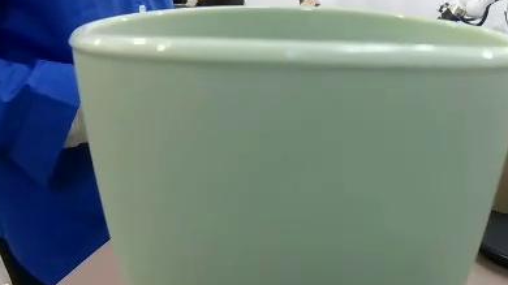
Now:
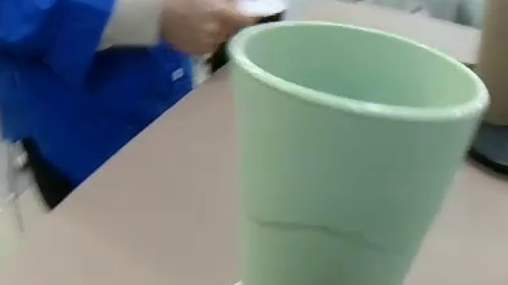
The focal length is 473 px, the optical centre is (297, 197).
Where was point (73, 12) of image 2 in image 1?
[37, 105]
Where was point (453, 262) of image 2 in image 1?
out of view
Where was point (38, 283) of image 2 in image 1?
out of view
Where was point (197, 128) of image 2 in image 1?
hidden
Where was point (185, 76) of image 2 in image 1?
hidden
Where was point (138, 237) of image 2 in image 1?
out of view
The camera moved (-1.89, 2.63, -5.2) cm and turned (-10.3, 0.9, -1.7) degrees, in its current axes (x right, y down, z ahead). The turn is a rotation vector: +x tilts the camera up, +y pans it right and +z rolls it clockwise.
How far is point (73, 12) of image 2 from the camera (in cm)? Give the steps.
Match in image 1: (37, 105)
Lens distortion: too large to triangulate
Estimated depth ≈ 42.1 cm
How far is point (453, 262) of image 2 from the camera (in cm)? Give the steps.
Match in image 1: out of view, so can't triangulate
Estimated depth ≈ 32.4 cm
